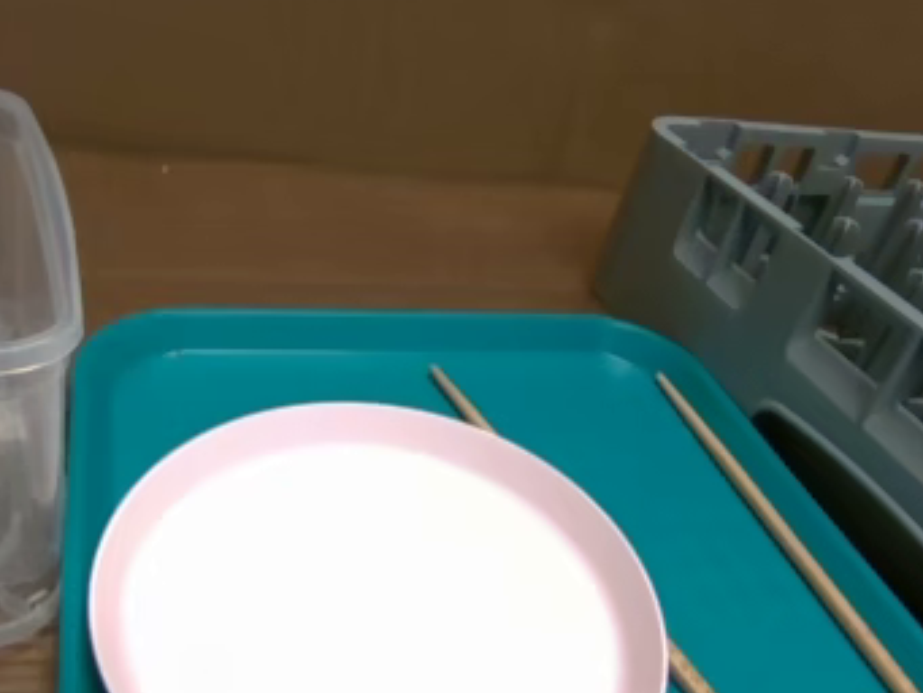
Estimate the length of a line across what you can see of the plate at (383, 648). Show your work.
Real size ≈ 18.0 cm
Edges: (93, 634), (664, 634)
Size in the image = 664 - 93 = 571 px
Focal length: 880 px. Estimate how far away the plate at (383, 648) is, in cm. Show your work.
Depth = focal length * real size / size in the image = 880 * 18.0 / 571 = 27.7 cm
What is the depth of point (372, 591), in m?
0.304
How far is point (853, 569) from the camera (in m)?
0.353
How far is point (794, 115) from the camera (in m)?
0.664
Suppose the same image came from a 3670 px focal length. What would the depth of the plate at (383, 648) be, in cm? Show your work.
Depth = focal length * real size / size in the image = 3670 * 18.0 / 571 = 115.7 cm
